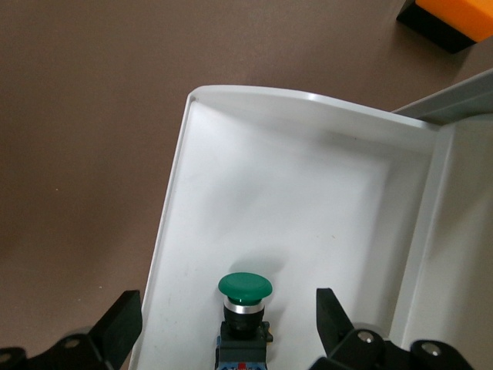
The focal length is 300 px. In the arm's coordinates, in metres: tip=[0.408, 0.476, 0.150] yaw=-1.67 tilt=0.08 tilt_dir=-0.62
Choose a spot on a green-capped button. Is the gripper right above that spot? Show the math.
Green-capped button: pixel (245, 288)
Where the gripper would land: (230, 260)
Offset right in the image ≈ 0.010 m
Offset up in the image ≈ -0.011 m
Image right, in the arm's axes = (cos(yaw), sin(yaw)) = (cos(-1.67), sin(-1.67)) = (-0.099, -0.995)
Image up, in the arm's axes = (-sin(yaw), cos(yaw)) = (0.995, -0.099)
Move = offset right × image right + offset up × image up = 0.010 × (-0.099, -0.995) + (-0.011) × (0.995, -0.099) = (-0.012, -0.009) m
Target = tip + move = (0.408, 0.476) + (-0.012, -0.009) = (0.396, 0.467) m
Length of the move = √((-0.012)² + (-0.009)²) = 0.015 m
Lined up (within 0.02 m)? 0.015 < 0.02, so yes
